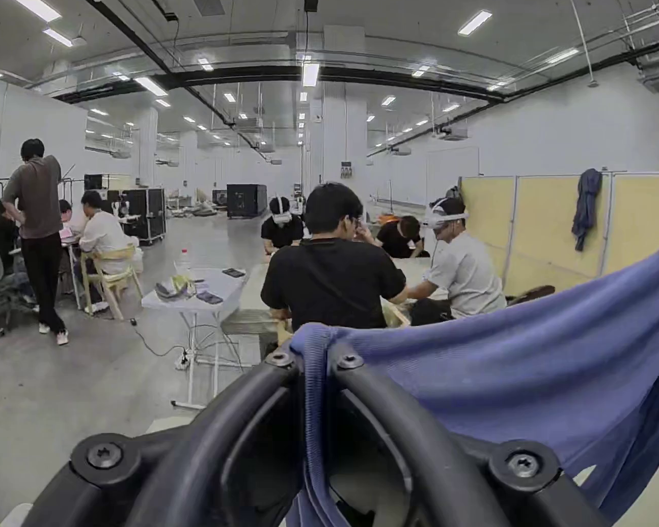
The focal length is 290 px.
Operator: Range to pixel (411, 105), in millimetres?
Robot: 7125 mm
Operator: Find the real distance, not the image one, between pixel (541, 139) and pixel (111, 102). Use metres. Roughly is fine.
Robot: 10.99 m
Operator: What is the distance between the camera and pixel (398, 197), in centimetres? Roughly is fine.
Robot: 761 cm
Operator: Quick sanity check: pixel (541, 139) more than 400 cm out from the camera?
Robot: yes
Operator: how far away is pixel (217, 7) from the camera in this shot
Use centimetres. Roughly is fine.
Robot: 406 cm
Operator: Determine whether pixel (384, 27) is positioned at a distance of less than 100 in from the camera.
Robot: no
